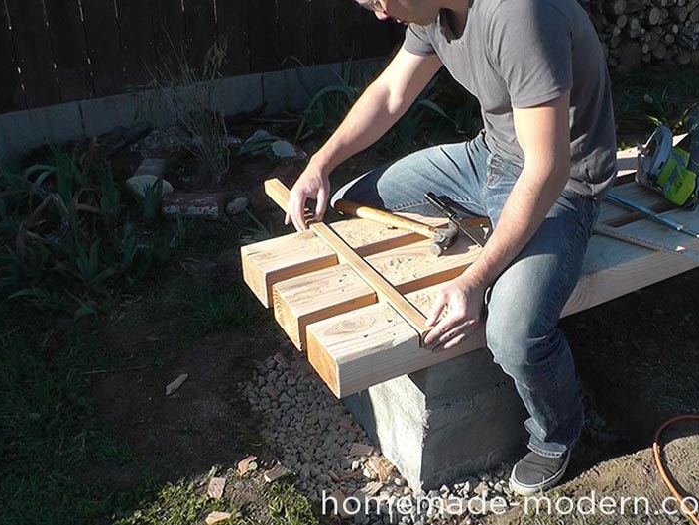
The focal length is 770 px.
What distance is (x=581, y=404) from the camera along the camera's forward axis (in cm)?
235

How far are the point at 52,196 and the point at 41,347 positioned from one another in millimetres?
719

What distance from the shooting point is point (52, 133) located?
14.4 ft

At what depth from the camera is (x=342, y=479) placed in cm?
260

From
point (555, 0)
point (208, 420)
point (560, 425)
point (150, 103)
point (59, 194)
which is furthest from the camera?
point (150, 103)

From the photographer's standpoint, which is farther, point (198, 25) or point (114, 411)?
point (198, 25)

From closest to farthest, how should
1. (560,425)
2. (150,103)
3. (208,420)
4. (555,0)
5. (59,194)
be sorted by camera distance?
(555,0), (560,425), (208,420), (59,194), (150,103)

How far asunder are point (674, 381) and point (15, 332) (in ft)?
8.31

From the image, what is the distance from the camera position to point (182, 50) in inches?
180

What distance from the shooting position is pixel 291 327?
2.22 metres

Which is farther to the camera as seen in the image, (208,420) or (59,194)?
(59,194)

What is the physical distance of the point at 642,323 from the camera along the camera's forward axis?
119 inches

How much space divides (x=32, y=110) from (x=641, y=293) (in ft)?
10.9

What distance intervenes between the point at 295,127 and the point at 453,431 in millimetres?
2759

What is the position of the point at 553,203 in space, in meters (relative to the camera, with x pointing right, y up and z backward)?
(0.53, 0.15, -2.01)

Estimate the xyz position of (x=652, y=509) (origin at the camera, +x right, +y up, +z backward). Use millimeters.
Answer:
(902, -734, -2299)

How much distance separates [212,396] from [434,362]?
1058mm

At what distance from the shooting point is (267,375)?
295cm

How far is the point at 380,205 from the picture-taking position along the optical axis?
2.70 m

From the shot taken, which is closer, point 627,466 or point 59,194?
point 627,466

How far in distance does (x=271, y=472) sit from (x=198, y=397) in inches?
19.0

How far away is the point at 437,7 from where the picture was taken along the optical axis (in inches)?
80.3

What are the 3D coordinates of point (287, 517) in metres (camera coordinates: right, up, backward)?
(-0.19, -0.78, -2.36)
